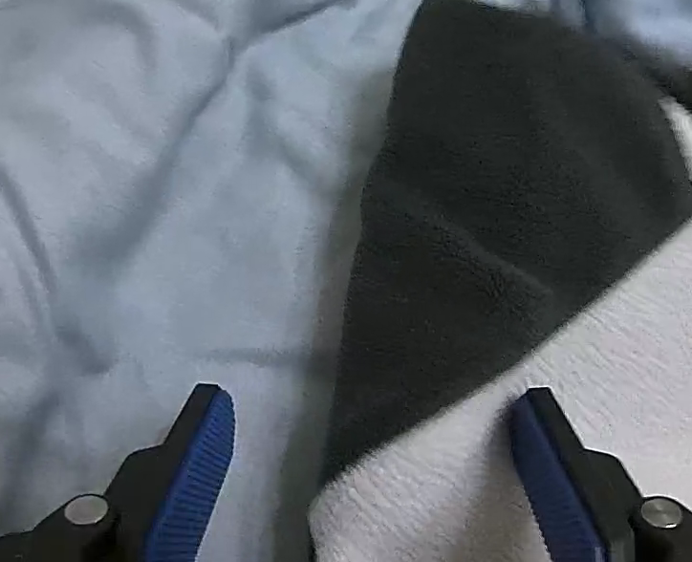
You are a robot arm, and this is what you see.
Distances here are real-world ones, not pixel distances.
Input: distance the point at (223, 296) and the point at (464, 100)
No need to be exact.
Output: ~8 centimeters
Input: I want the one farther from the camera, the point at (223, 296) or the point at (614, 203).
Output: the point at (223, 296)
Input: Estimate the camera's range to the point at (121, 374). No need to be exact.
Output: ~14 centimeters
